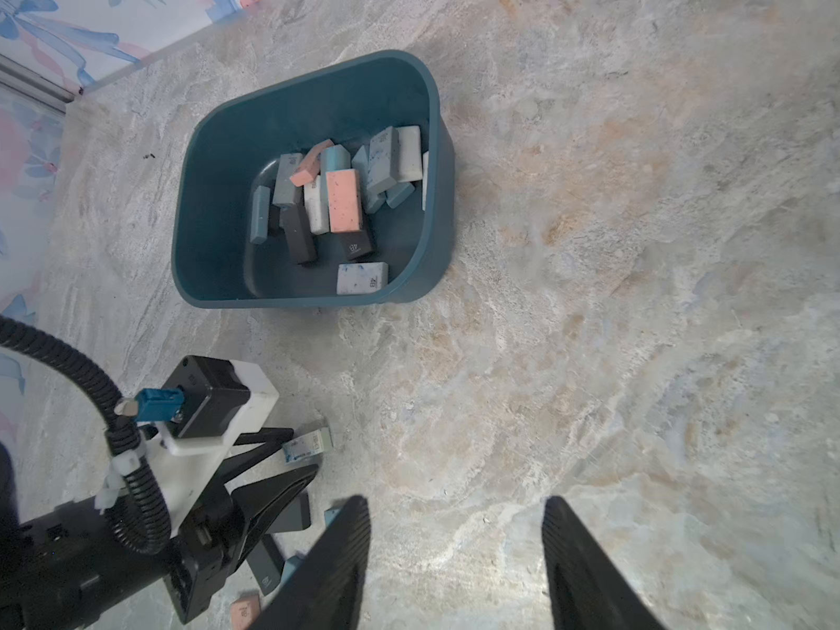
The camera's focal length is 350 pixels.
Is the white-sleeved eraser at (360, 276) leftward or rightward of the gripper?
Going by the photo, left.
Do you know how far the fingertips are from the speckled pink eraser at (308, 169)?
29.0cm away.
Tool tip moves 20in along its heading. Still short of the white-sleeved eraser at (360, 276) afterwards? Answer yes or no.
no
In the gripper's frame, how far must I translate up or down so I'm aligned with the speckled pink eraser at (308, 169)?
You'd move 5.7cm up.
